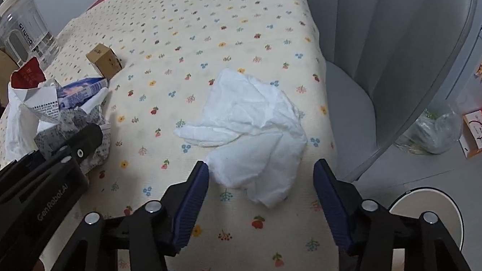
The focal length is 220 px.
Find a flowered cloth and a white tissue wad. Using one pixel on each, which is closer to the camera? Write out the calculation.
Flowered cloth: at (252, 266), depth ≈ 9.6 cm
White tissue wad: at (252, 123), depth ≈ 13.5 cm
Comparison: 9.6 < 13.5
Closer: flowered cloth
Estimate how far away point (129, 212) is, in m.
0.120
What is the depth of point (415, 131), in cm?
74.8
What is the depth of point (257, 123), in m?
0.135
